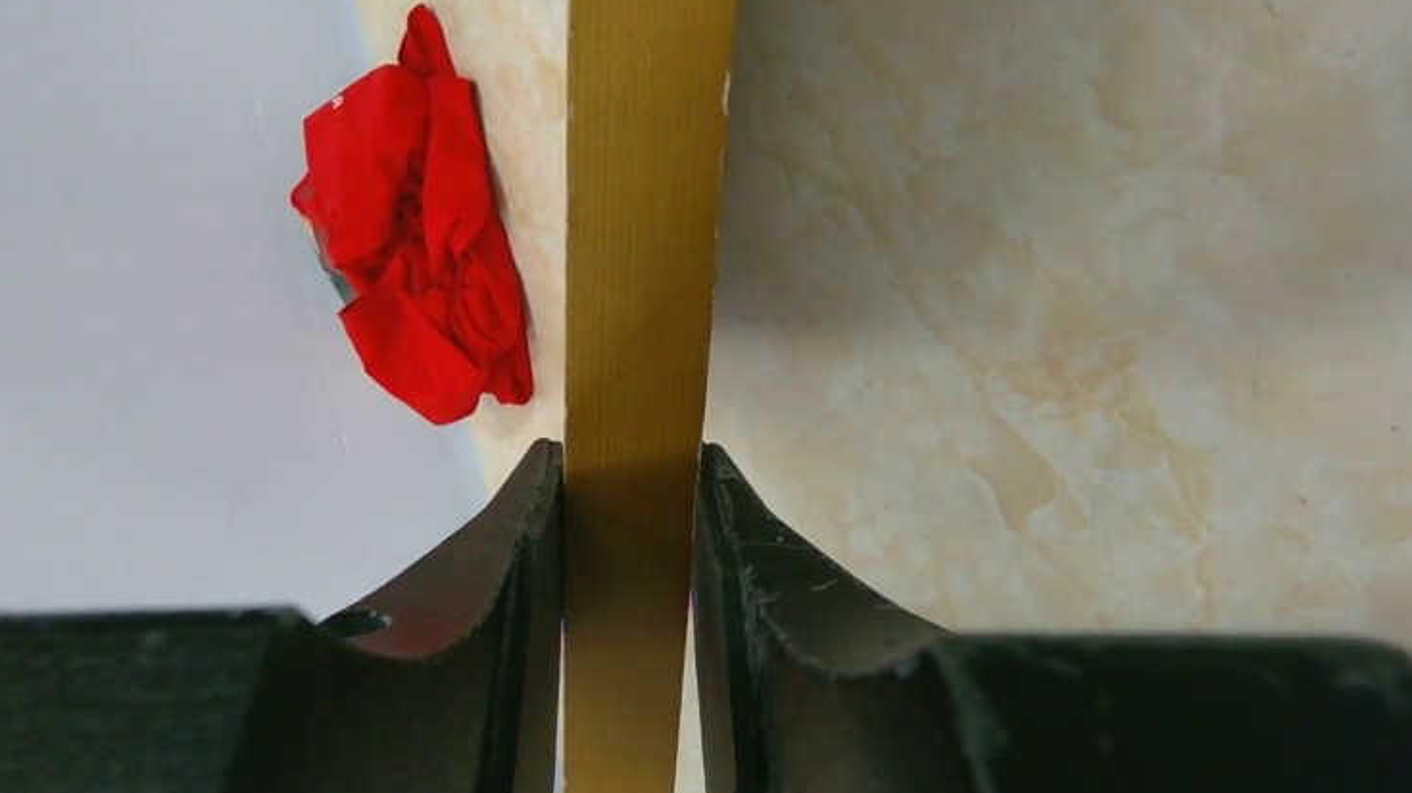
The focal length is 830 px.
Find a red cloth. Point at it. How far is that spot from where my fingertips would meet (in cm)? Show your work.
Where the fingertips would meet: at (636, 469), depth ~ 14.9 cm
Red cloth: at (392, 198), depth ~ 55.0 cm
Ahead = object depth - fingertip depth = 55.0 - 14.9 = 40.1 cm
Right of the fingertips ~ -16.1 cm
Down from the fingertips ~ -12.7 cm
Straight-line distance = sqrt(ahead**2 + right**2 + down**2) = sqrt(40.1**2 + (-16.1)**2 + (-12.7)**2) = 45.0 cm
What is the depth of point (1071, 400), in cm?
26.3
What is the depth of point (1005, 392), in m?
0.28
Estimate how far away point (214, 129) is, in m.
0.63
